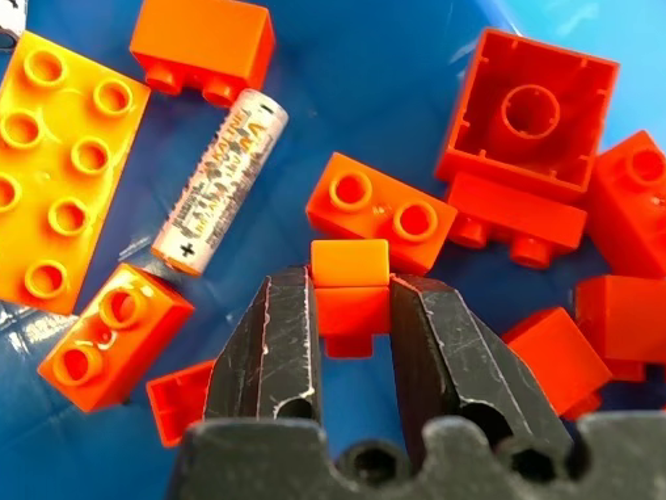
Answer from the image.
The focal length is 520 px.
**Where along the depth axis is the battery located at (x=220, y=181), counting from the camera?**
About 12.4 cm from the camera.

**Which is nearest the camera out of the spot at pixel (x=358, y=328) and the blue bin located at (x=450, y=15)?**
The spot at pixel (x=358, y=328) is closest.

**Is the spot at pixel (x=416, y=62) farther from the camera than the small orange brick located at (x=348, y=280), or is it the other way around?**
It would be the spot at pixel (x=416, y=62).

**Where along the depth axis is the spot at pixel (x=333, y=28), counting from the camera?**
Estimated at 14.2 cm.

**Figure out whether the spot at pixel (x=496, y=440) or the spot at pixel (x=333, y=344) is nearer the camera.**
The spot at pixel (x=496, y=440) is nearer.

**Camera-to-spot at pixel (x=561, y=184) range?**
11.2 cm or so.

